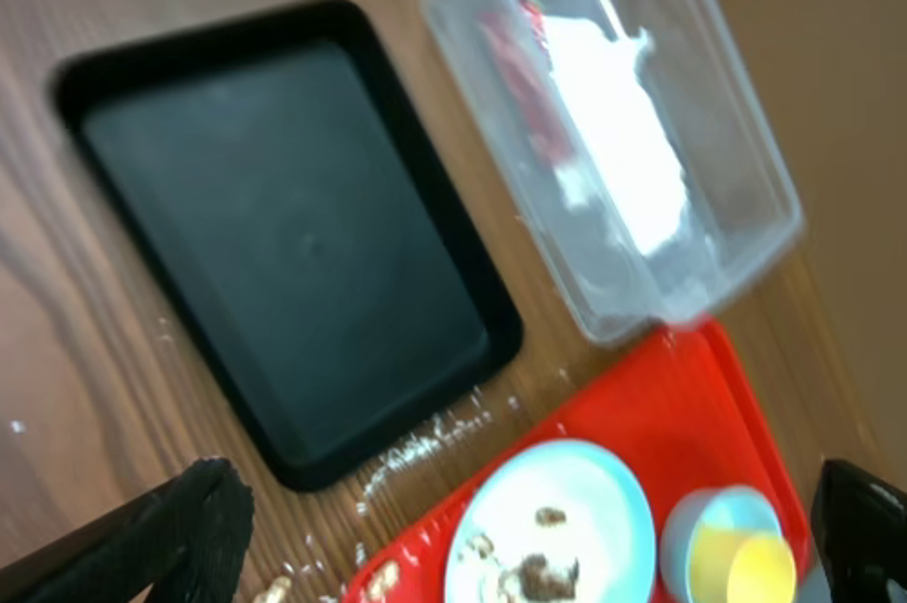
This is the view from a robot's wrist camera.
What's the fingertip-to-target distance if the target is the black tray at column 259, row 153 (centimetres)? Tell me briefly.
approx 35.6 cm
